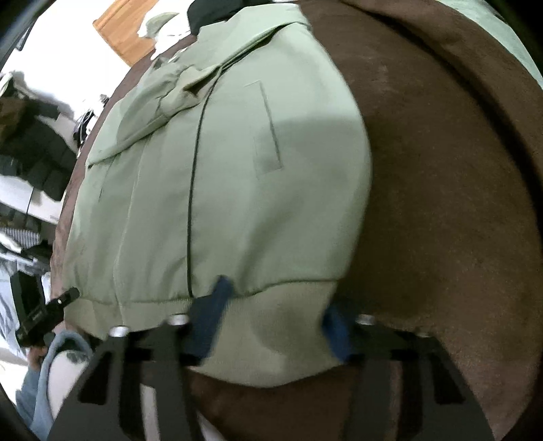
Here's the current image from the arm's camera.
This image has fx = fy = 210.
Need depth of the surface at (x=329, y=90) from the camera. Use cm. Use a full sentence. In camera coordinates, the surface at (x=329, y=90) has a depth of 15 cm.
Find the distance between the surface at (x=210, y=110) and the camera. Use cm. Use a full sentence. Looking through the camera, the surface at (x=210, y=110) is about 20 cm away.
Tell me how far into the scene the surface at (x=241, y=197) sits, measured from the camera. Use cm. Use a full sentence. The surface at (x=241, y=197) is at a depth of 15 cm.
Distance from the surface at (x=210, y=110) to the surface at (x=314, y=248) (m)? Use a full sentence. The direct distance between the surface at (x=314, y=248) and the surface at (x=210, y=110) works out to 0.19 m.
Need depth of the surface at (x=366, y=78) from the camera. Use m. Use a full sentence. The surface at (x=366, y=78) appears at a camera distance of 0.15 m.
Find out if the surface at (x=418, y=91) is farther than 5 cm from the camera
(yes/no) Yes
